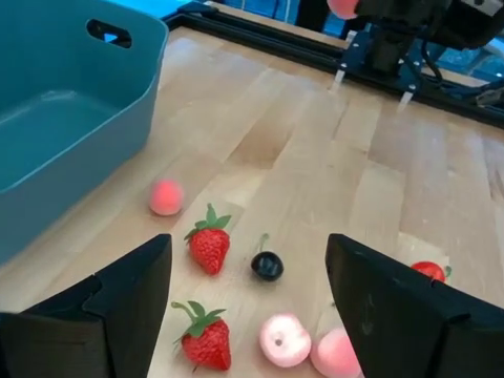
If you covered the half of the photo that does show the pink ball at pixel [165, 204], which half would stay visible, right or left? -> Right
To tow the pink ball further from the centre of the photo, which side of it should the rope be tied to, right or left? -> Left
